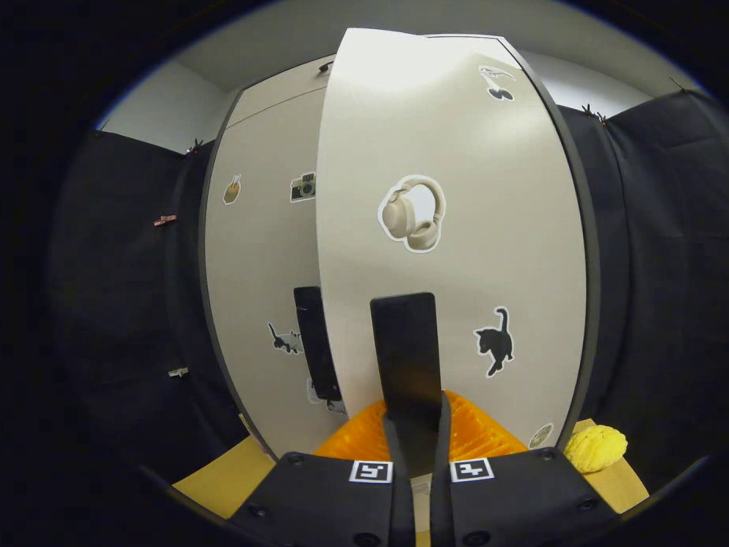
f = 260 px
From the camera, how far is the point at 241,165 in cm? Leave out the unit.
19.5

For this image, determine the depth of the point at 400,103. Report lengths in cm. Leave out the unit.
14.2

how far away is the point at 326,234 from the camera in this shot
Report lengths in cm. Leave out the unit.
13.8

